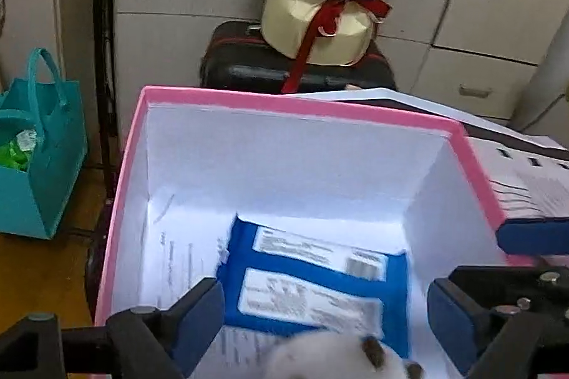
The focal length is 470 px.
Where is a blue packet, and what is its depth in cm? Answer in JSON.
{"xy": [286, 284], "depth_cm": 28.5}
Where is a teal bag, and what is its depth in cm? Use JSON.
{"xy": [19, 202], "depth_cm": 71.7}
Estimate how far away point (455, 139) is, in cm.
30.3
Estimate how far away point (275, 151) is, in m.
0.300
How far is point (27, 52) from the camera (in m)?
0.954
